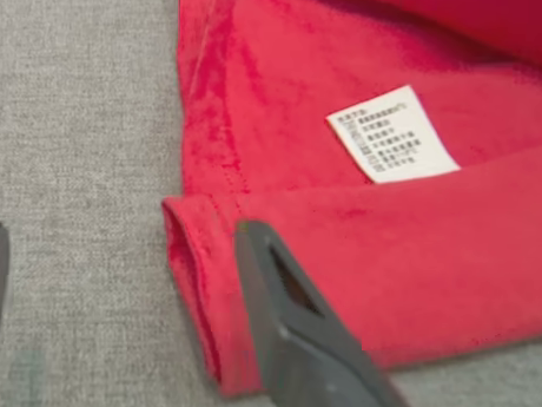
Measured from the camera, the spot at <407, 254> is 14.7 cm away.
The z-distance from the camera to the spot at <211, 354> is 12.4 cm.
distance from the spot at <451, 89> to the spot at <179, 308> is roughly 11.4 cm
